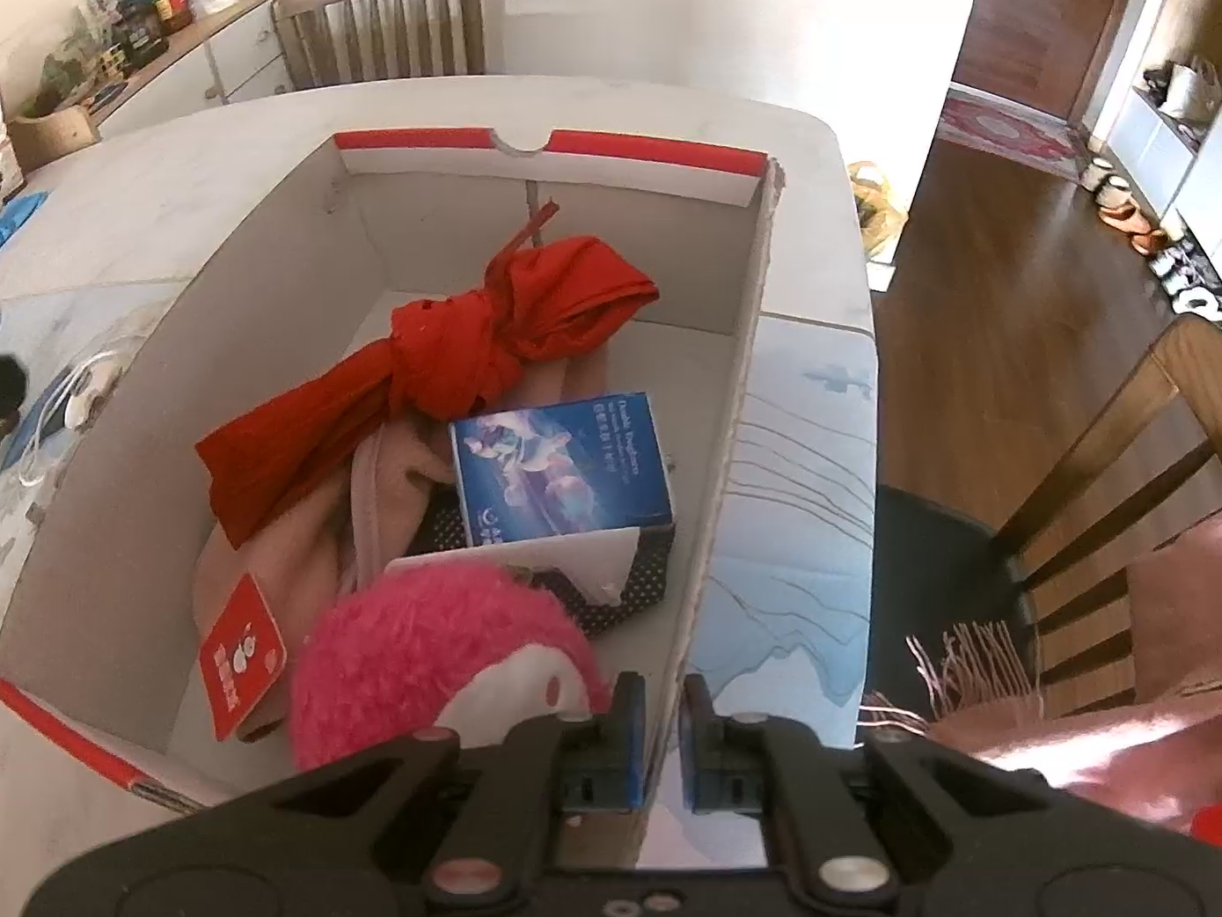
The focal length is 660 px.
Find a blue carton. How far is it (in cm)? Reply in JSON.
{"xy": [572, 467], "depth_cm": 23.1}
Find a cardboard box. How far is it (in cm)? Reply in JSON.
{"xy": [381, 221], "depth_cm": 28.7}
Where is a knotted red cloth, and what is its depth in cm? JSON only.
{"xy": [543, 304], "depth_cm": 23.5}
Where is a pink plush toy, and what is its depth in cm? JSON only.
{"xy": [464, 649], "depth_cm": 15.7}
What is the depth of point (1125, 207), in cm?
167.8
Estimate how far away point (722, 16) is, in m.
0.89
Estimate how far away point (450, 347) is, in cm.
22.3
